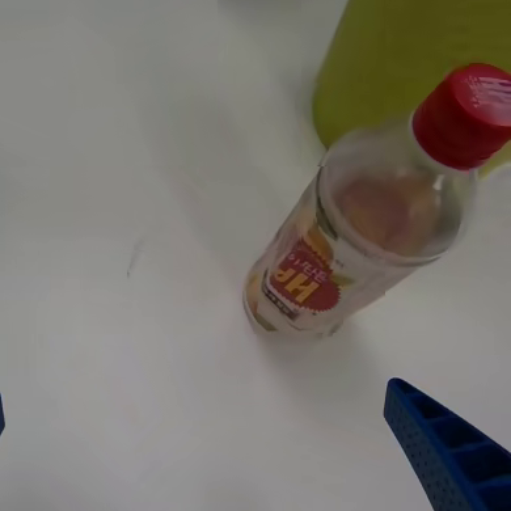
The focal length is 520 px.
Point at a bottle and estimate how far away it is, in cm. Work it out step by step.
Position in the image: (372, 211)
Edges: (341, 140), (427, 263)
Apparent size = √((427 - 341)² + (263 - 140)²) = 150 px
True size ≈ 6.3 cm
Depth = focal length · true size / apparent size = 520 · 6.3 / 150 = 21.8 cm
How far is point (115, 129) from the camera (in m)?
0.384
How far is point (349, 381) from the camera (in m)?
0.336
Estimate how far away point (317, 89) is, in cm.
42.1
